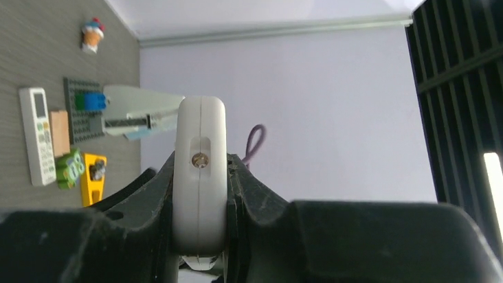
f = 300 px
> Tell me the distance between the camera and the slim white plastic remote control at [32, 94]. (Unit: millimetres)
approx. 442 mm
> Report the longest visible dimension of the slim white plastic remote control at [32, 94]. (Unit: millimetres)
approx. 150 mm
